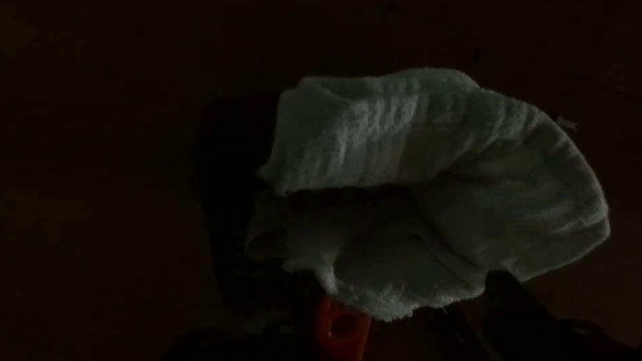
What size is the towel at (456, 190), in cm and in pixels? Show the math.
Physical size: about 14.8 cm
Endpoints: (255, 205), (597, 180)
Size in pixels = sqrt((597 - 255)^2 + (205 - 180)^2) = 343 px
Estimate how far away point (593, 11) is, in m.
0.338
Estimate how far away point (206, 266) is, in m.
0.380
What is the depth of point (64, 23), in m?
0.300
